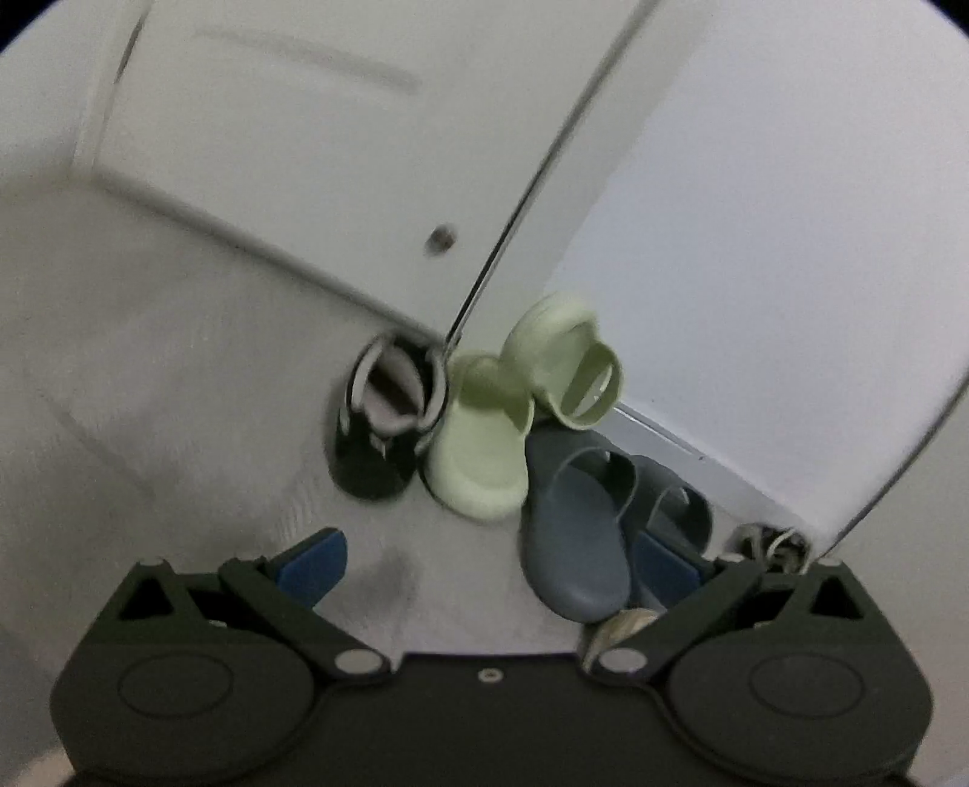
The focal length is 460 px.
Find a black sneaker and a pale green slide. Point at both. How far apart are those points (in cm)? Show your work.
Black sneaker: pixel (392, 408), depth ≈ 36.8 cm
Pale green slide: pixel (573, 373), depth ≈ 50.1 cm
Offset in the image plane ≈ 17.7 cm
Depth offset = 50.1 - 36.8 = 13.3 cm
Straight-line distance = √(offset in the image plane² + depth offset²) = √(17.7² + 13.3²) = 22.1 cm
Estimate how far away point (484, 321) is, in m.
0.599
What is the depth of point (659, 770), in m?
0.039
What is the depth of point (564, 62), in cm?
39.8
